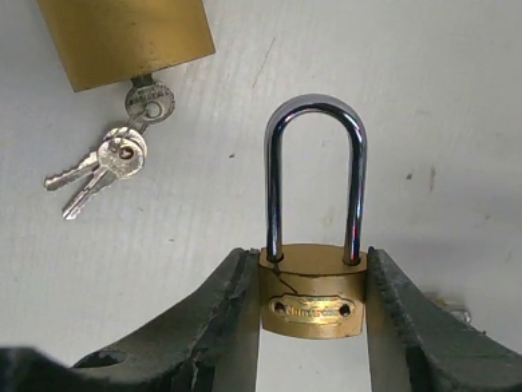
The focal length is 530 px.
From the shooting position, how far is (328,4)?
9.37 inches

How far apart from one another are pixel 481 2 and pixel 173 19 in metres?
0.165

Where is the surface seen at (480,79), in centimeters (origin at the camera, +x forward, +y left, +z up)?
(28.1, -12.2, 6.5)

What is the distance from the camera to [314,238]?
280 millimetres

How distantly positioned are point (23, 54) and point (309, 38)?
0.388ft

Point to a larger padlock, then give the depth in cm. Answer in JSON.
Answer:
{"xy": [121, 11], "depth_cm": 19.7}

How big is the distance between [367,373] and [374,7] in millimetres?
220

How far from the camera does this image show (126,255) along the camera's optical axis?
9.73 inches

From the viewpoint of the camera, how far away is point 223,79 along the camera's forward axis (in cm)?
23.4

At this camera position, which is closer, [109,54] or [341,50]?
[109,54]

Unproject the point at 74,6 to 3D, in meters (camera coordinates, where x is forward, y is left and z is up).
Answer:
(0.192, 0.066, 0.067)

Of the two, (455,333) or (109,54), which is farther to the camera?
(109,54)

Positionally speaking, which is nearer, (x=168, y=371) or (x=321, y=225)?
(x=168, y=371)

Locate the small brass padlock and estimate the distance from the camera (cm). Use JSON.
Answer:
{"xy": [312, 304], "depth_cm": 14.3}

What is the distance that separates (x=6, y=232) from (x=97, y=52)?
0.085 m

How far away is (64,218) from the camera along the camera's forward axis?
0.232 metres

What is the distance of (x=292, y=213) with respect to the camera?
0.270 m

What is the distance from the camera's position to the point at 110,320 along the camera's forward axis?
256mm

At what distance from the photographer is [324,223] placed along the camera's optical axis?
0.279 m
